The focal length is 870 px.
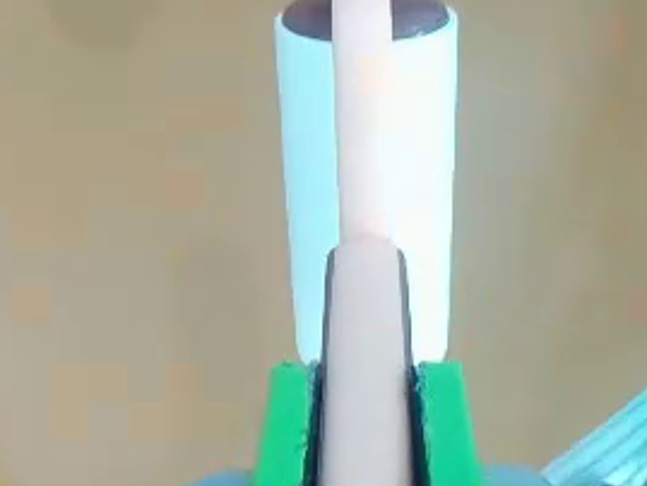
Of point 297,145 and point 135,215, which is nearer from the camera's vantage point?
point 297,145

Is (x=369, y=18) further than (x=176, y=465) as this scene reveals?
No

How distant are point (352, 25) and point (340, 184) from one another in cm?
3.4

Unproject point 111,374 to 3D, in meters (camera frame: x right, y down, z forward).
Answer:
(-0.104, 0.065, 0.418)

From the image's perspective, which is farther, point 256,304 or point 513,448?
point 513,448

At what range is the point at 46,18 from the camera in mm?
358

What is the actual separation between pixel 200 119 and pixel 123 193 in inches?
2.01

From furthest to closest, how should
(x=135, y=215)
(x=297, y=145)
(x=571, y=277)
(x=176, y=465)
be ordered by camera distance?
(x=571, y=277) > (x=176, y=465) > (x=135, y=215) > (x=297, y=145)

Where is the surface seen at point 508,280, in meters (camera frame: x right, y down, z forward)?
(0.119, 0.025, 0.552)

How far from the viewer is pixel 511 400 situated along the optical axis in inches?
23.04

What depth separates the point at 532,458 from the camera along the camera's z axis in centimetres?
61.4

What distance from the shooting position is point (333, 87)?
0.612 feet

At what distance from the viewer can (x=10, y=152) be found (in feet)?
1.20

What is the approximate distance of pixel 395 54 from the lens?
0.17 metres

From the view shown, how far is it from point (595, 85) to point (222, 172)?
10.73 inches

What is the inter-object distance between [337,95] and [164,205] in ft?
0.82

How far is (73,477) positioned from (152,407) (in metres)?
0.06

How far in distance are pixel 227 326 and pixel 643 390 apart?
1.285 feet

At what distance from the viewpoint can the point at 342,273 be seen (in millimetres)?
174

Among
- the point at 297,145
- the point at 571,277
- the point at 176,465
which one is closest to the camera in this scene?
the point at 297,145

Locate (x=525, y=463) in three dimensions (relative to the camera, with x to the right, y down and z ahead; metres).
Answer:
(0.145, 0.161, 0.610)

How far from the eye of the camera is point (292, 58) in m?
0.19

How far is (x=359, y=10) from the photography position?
169 millimetres
